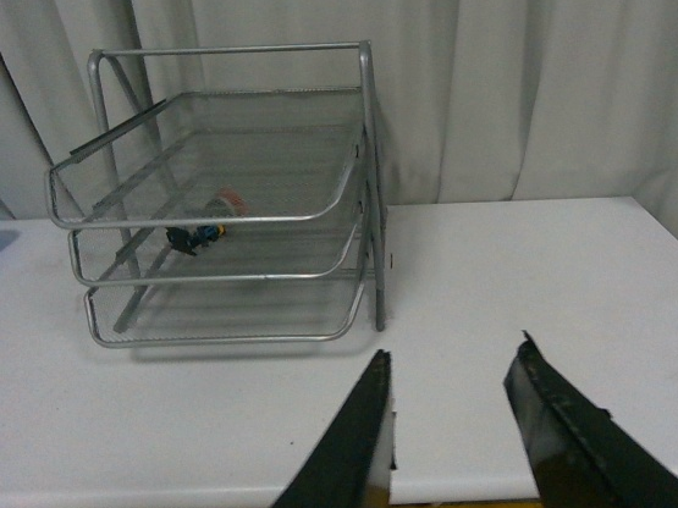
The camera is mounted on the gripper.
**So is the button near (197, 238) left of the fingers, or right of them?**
left

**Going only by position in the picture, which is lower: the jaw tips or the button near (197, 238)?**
the jaw tips

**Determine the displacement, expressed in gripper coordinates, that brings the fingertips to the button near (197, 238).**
19.6 cm left / 15.7 cm down / 33.3 cm forward

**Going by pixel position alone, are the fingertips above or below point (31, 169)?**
below

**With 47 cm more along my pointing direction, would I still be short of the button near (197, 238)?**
no

